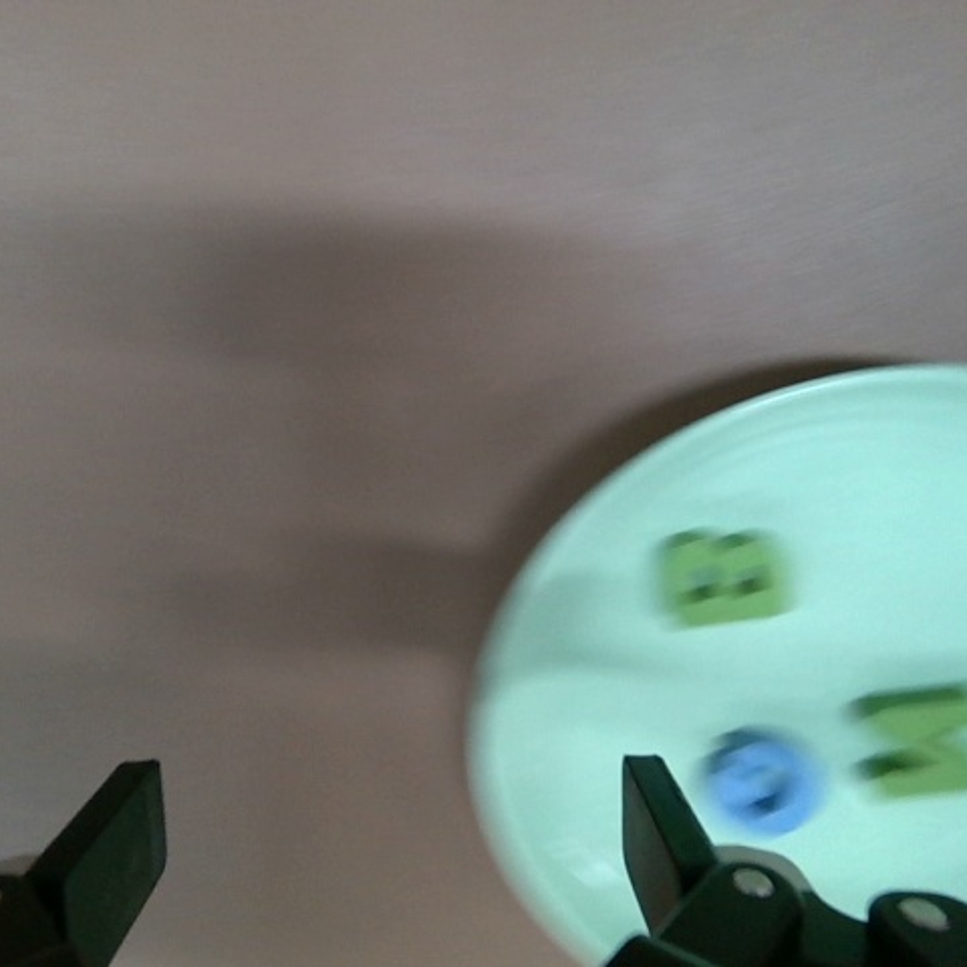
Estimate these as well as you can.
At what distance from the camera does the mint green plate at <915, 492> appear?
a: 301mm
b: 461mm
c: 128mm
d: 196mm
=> d: 196mm
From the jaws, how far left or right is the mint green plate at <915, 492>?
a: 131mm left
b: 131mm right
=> b: 131mm right
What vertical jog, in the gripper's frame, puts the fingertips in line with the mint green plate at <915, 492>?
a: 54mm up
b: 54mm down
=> a: 54mm up
